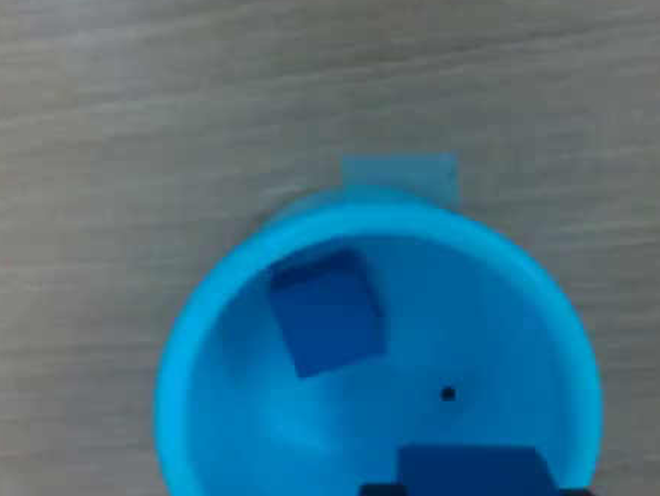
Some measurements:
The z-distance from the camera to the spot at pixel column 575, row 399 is 20.8 cm.
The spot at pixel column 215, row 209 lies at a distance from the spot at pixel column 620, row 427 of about 14.1 cm.
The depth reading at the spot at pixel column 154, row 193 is 26.8 cm.
